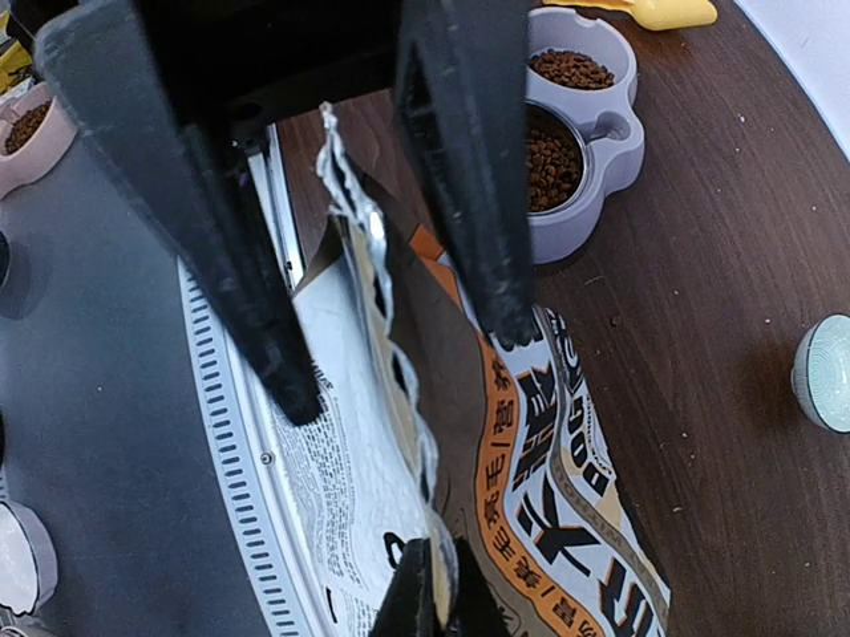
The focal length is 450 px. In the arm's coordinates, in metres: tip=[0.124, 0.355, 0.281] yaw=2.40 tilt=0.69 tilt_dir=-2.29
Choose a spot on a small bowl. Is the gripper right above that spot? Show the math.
Small bowl: pixel (821, 361)
Where the gripper would land: (446, 473)
Offset right in the image ≈ 0.342 m
Offset up in the image ≈ 0.062 m
Image right, in the arm's axes = (cos(yaw), sin(yaw)) = (cos(2.40), sin(2.40)) = (-0.737, 0.675)
Image up, in the arm's axes = (-sin(yaw), cos(yaw)) = (-0.675, -0.737)
Move = offset right × image right + offset up × image up = 0.342 × (-0.737, 0.675) + 0.062 × (-0.675, -0.737) = (-0.294, 0.185) m
Target = tip + move = (0.124, 0.355) + (-0.294, 0.185) = (-0.170, 0.540) m
Length of the move = √((-0.294)² + 0.185²) = 0.347 m
Lined up (within 0.02 m)? 0.347 ≥ 0.02, so no
